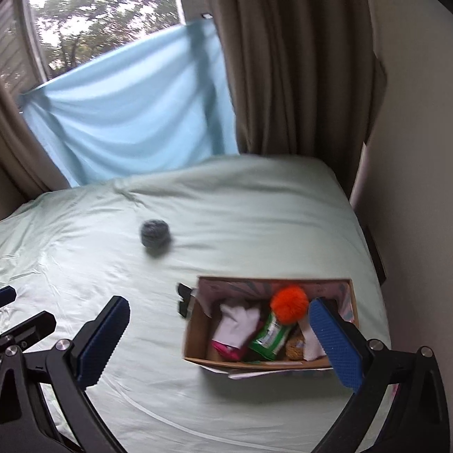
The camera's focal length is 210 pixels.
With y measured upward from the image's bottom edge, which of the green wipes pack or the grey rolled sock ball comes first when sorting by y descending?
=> The grey rolled sock ball
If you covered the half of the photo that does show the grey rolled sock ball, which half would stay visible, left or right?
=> Right
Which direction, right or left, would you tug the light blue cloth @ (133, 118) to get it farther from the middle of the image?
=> Left
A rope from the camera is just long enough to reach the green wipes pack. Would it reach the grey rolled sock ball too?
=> No
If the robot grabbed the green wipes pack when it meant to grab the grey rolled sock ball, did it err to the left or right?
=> Right
